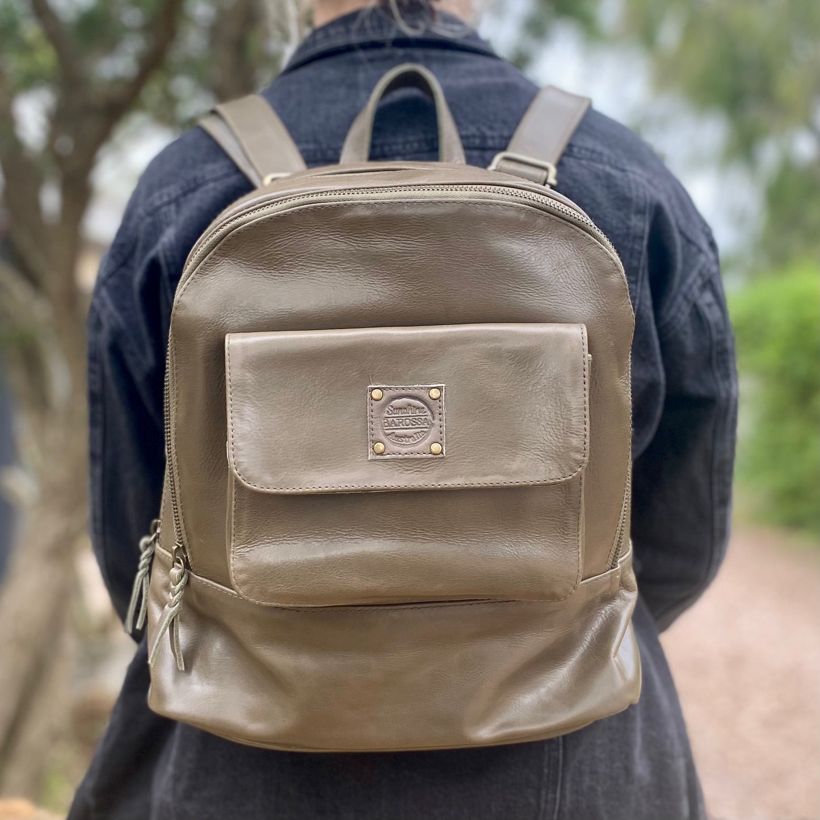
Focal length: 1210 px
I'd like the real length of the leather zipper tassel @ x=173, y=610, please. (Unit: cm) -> About 7.3 cm, I think.
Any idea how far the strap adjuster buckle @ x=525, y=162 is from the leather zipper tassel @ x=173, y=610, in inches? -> The distance is about 13.7 in.
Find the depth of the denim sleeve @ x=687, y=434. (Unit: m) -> It's about 0.830 m away.
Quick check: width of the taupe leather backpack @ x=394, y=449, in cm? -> Around 26.2 cm across.
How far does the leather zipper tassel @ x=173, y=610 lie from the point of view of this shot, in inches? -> About 28.3 in.
